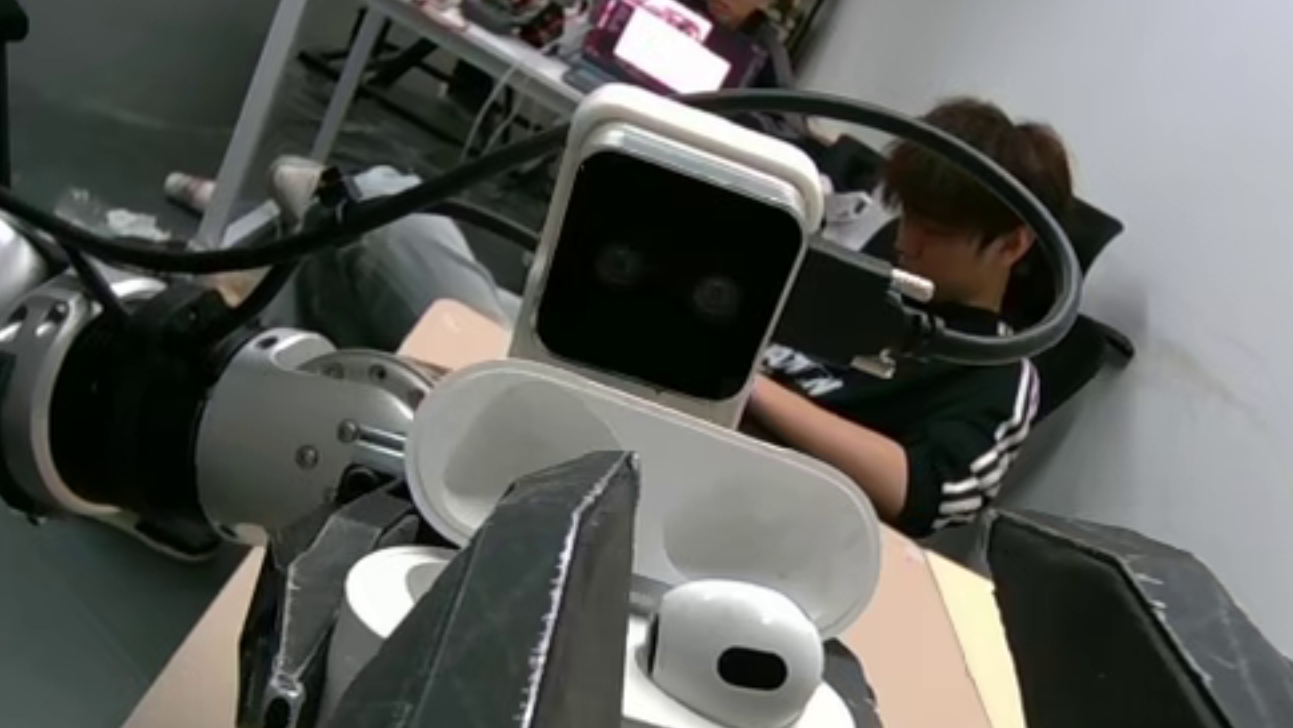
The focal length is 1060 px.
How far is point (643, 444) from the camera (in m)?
0.15
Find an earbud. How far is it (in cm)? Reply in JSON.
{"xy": [731, 649], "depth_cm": 11.6}
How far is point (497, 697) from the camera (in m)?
0.06
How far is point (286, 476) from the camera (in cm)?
26.1
